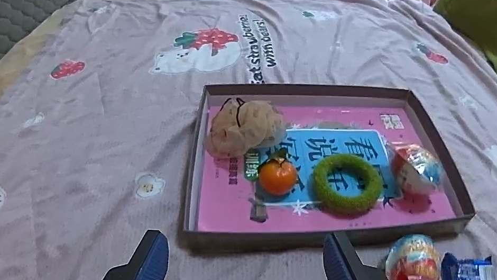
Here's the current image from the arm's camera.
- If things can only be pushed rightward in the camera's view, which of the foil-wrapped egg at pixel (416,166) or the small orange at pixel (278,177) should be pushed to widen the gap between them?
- The foil-wrapped egg.
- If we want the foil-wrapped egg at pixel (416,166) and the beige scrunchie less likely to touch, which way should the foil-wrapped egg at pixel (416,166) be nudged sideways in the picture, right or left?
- Right.
